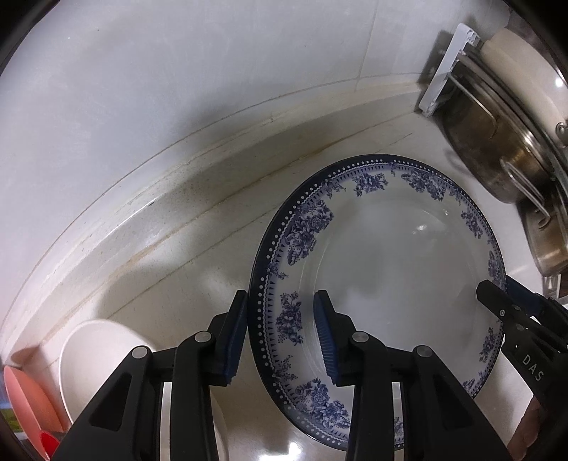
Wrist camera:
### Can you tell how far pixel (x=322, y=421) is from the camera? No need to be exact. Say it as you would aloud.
Nine centimetres

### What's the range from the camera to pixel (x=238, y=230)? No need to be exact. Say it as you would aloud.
Sixteen centimetres

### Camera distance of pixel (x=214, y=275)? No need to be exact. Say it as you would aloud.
Fifteen centimetres

